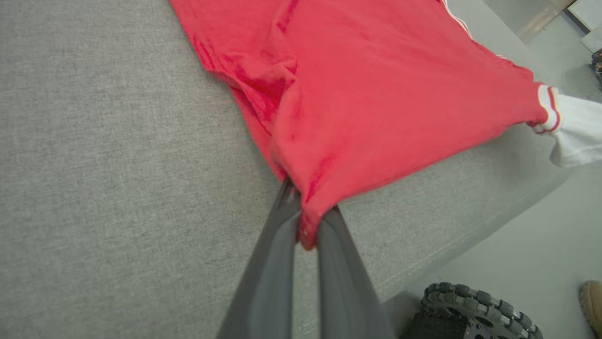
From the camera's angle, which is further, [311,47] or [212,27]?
[311,47]

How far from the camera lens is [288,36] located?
0.21 meters

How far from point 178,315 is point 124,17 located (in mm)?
213

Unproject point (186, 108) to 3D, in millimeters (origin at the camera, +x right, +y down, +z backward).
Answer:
(-79, -42, -161)

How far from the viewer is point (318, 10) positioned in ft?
0.80

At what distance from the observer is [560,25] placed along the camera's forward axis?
2.32m

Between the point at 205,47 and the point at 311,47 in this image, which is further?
the point at 311,47

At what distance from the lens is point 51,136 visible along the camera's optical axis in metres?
0.13

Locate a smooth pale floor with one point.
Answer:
(548,246)

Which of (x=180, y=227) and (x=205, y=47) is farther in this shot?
(x=205, y=47)

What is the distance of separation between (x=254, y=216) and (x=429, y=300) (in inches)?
18.93

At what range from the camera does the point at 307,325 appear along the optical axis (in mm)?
153

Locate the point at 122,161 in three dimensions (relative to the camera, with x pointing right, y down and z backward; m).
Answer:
(-0.107, -0.005, -0.139)

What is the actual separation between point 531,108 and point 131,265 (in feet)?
1.20

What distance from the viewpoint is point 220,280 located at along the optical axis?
0.14 metres

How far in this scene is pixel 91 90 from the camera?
145mm

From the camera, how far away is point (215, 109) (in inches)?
6.61

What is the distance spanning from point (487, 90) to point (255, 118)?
0.27 metres

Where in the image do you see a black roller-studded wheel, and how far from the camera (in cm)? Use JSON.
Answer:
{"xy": [475, 314], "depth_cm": 39.9}
